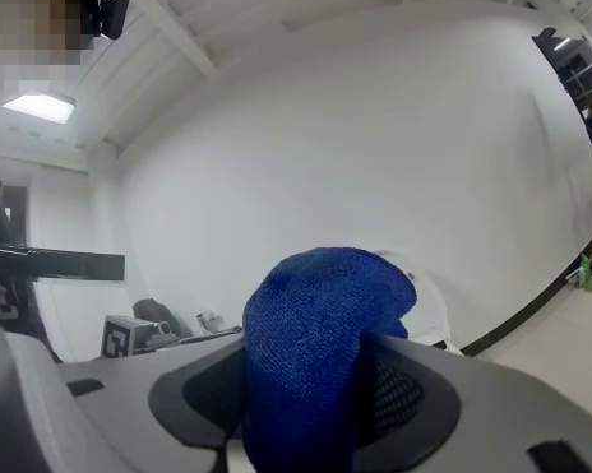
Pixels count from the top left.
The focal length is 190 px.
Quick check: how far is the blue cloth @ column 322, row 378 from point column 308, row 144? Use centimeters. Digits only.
115.5
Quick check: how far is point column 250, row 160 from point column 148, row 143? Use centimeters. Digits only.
110.4
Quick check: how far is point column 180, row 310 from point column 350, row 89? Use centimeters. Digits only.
192.8
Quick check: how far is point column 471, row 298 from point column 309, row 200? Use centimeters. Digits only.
119.0
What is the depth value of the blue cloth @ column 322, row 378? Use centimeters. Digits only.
7.8
